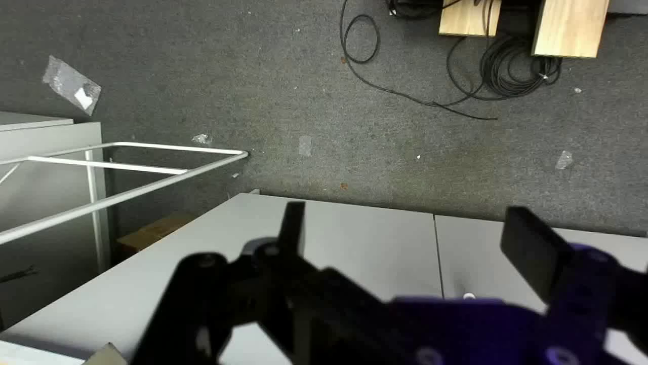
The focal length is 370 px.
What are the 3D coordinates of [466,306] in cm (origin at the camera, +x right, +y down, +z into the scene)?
(3.6, 3.2, 9.5)

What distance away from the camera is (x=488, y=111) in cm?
109.3

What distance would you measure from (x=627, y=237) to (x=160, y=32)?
1555mm

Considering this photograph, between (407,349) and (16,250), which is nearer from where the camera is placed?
(407,349)

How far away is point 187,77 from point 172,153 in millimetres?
282

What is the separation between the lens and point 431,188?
1181mm

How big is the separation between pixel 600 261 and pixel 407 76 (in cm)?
108.1

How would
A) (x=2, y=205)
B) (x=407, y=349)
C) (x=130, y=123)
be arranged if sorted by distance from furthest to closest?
(x=130, y=123) → (x=2, y=205) → (x=407, y=349)

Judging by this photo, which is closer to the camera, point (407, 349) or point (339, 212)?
point (407, 349)

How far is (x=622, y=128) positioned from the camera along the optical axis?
1.023m

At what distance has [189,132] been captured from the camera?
1.335m

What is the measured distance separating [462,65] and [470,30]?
103 millimetres

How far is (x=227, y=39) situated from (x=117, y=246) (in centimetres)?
90.8

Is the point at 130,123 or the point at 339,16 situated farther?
the point at 130,123

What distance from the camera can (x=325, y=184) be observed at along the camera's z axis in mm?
1258

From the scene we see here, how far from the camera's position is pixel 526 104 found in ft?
3.496

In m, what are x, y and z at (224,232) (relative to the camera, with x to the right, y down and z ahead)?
(-0.242, 0.116, 0.877)

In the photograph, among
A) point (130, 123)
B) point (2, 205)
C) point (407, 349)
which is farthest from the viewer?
point (130, 123)

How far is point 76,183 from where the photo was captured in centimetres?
125.9

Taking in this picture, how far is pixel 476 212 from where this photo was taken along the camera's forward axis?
116.7 cm

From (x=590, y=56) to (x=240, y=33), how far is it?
3.254 ft

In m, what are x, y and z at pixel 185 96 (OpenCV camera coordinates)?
(-0.498, -0.306, 1.307)

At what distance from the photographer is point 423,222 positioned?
103.7 cm
